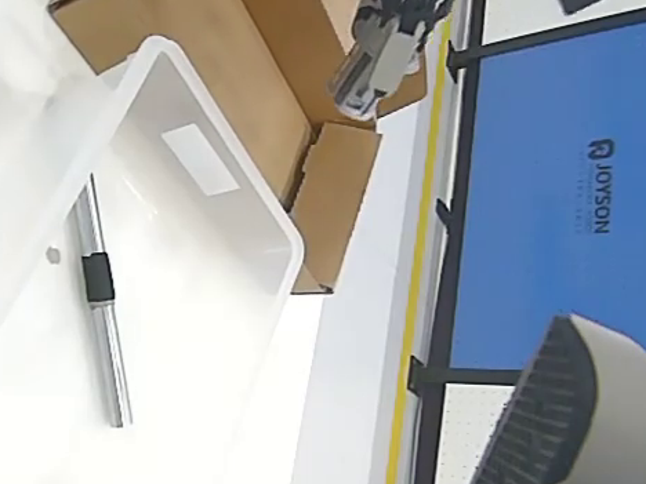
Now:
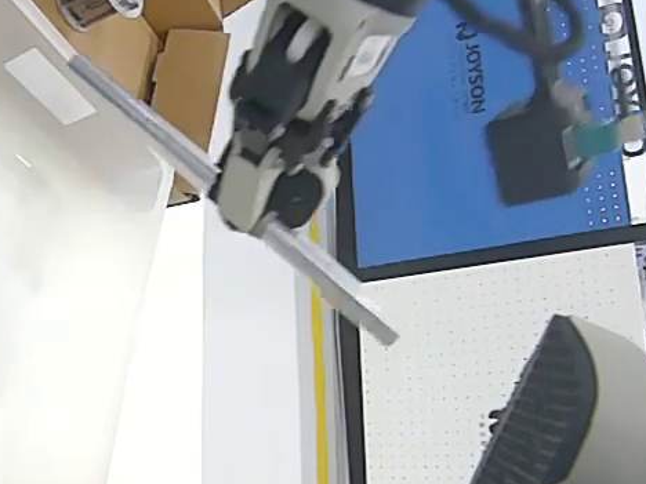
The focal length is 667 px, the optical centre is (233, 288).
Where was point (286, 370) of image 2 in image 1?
[355, 457]
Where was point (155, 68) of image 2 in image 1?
[305, 158]
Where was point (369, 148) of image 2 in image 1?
[475, 247]
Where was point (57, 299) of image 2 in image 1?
[173, 366]
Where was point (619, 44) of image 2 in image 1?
out of view
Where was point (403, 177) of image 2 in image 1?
[507, 282]
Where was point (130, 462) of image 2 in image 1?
out of view
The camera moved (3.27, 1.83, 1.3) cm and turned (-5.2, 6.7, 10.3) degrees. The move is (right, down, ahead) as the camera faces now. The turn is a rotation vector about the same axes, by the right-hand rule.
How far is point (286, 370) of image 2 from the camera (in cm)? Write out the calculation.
Match in image 1: (355, 457)
Lens distortion: small
With the camera's turn undone = (355, 457) rotated by (5.2, -6.7, -10.3) degrees = (297, 375)
Parallax in x = 297 - 286 = 11 px
Pixels from centre = 297 - 233 = 64 px
Depth = (focal length * move right - pixels from centre * move ahead) / parallax = (667 * 3.27 - 64 * 1.3) / 11 = (2181.09 - 83.2) / 11 = 2097.89 / 11 = 190.7 cm
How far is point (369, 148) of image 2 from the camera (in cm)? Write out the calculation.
Match in image 1: (475, 247)
Lens distortion: small
With the camera's turn undone = (475, 247) rotated by (5.2, -6.7, -10.3) degrees = (377, 153)
Parallax in x = 377 - 369 = 8 px, too small to triangulate
Estimated depth: about 220.2 cm
